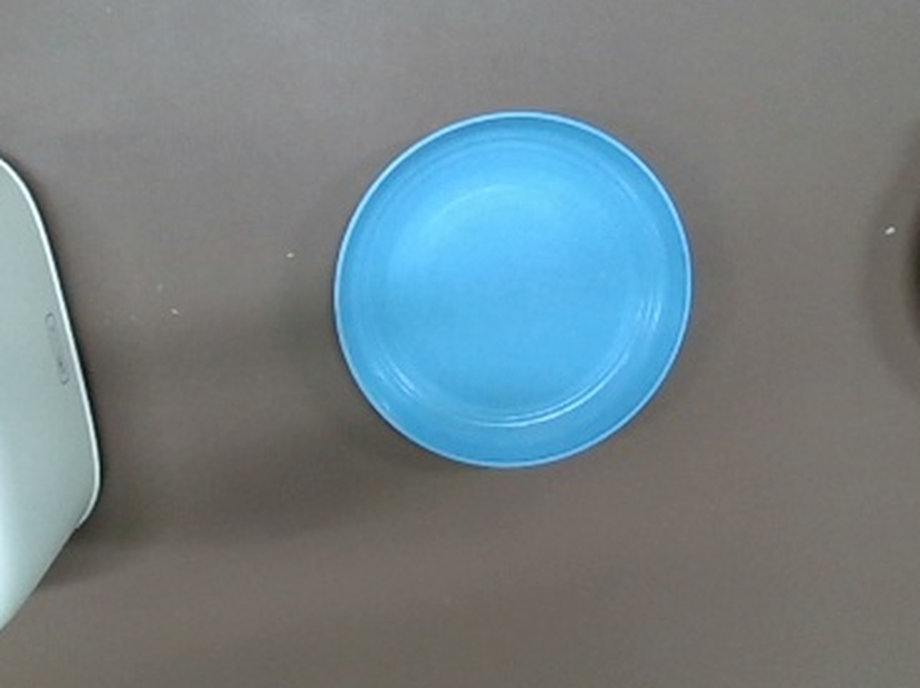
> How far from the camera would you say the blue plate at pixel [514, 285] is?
0.549 m
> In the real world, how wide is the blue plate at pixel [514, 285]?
0.199 m
